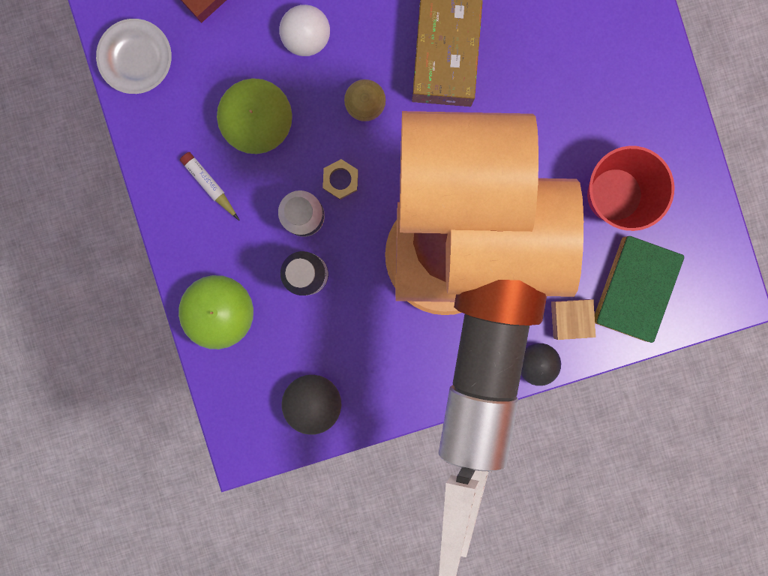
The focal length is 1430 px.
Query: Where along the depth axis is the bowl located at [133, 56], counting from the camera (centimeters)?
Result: Somewhere near 162 cm.
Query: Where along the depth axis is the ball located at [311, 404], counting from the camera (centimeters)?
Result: Somewhere near 155 cm.
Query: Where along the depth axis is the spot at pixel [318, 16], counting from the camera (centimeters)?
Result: Somewhere near 157 cm.
